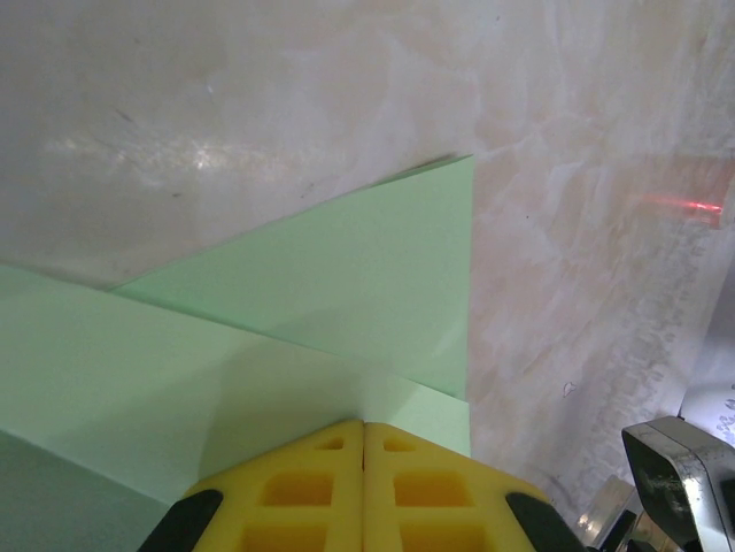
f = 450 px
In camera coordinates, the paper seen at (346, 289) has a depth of 0.080 metres.
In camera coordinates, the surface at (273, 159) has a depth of 0.063 metres.
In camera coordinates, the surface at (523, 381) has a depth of 0.152 metres.
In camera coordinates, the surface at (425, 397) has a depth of 0.108 metres.
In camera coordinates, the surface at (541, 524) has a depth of 0.057 metres.
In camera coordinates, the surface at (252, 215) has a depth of 0.063 metres.
